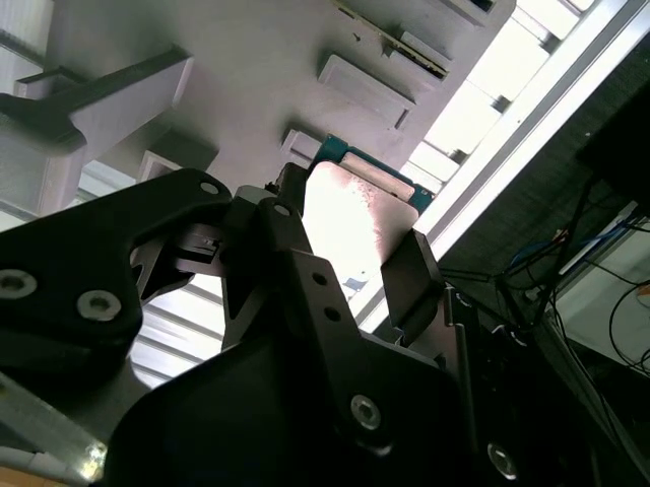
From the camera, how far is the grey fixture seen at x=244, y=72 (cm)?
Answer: 23.3 cm
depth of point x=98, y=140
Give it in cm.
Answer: 15.6 cm
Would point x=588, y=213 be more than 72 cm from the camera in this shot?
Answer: yes
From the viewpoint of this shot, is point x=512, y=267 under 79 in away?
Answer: yes
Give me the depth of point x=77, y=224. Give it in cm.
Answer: 7.8 cm
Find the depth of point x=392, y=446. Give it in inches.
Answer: 2.5 in
